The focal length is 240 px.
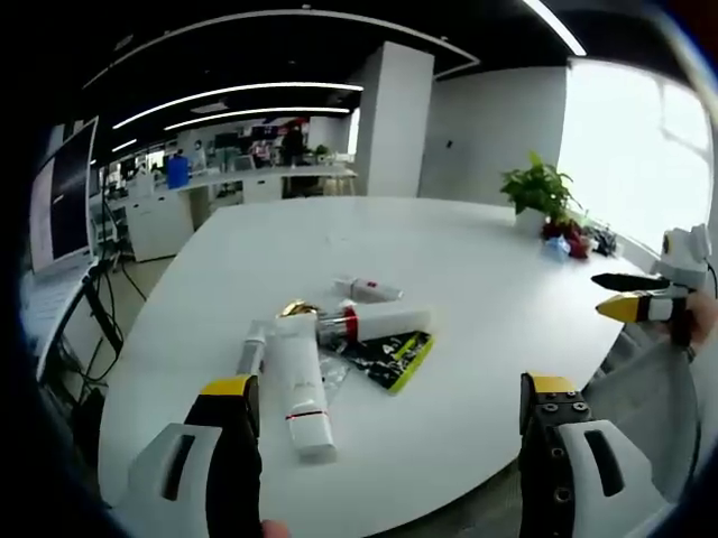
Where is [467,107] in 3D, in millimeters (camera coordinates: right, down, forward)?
(1146, -2289, 2461)

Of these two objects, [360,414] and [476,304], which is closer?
[360,414]

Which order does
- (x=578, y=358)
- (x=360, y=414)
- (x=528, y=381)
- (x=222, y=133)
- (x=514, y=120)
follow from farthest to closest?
(x=222, y=133)
(x=514, y=120)
(x=578, y=358)
(x=360, y=414)
(x=528, y=381)

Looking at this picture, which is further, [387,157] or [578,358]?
[387,157]

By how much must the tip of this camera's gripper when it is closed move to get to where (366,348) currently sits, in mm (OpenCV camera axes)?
(-18, 42, 172)

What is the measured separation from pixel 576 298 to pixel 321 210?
0.904 m

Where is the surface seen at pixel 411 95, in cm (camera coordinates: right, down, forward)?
(34.2, -215.6, 222.2)

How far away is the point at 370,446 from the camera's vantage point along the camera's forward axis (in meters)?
0.184

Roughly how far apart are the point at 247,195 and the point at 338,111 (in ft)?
14.240

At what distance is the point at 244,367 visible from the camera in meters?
0.212

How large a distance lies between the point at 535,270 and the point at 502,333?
1.191 ft

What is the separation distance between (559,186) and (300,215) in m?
1.073

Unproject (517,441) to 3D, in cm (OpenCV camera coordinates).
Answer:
(14.9, 18.1, 18.2)

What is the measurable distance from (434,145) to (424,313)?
11.575ft

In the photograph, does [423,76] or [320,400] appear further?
[423,76]

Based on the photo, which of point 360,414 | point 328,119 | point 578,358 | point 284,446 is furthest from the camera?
point 328,119

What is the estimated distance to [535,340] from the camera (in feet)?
1.087

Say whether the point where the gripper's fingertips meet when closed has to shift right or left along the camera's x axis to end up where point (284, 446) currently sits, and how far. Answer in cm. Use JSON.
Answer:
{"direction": "left", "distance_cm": 9.1}

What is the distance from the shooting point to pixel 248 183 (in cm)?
191.2

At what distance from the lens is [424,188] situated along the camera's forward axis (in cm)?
353.5

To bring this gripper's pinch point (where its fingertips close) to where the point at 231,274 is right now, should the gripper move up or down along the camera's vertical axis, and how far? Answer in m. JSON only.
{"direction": "up", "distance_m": 0.055}

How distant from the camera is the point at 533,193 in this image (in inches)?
31.02

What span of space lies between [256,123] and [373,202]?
509.4cm

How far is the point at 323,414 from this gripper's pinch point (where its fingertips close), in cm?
11.1

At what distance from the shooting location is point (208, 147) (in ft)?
11.912

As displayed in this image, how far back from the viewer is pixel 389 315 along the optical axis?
30.9 cm

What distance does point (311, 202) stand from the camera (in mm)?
996
